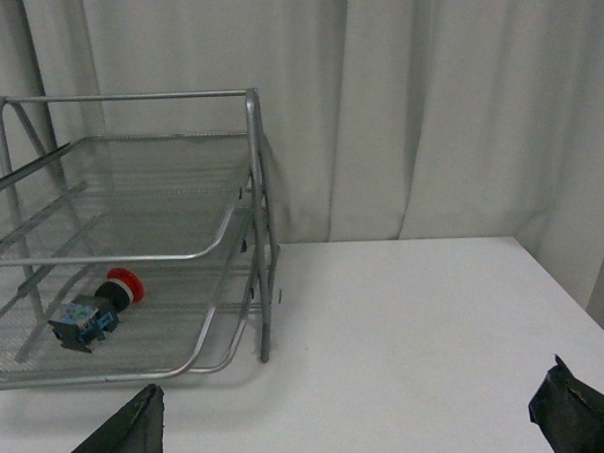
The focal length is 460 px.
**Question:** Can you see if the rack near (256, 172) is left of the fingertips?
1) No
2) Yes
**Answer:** 2)

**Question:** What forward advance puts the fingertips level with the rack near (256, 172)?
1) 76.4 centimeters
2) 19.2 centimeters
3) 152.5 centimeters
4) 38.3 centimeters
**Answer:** 4)

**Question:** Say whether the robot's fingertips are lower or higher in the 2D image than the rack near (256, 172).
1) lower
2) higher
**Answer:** 1)

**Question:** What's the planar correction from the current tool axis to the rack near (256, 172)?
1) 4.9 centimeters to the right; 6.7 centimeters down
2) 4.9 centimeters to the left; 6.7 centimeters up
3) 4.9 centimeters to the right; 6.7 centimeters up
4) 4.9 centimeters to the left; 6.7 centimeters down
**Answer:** 4)

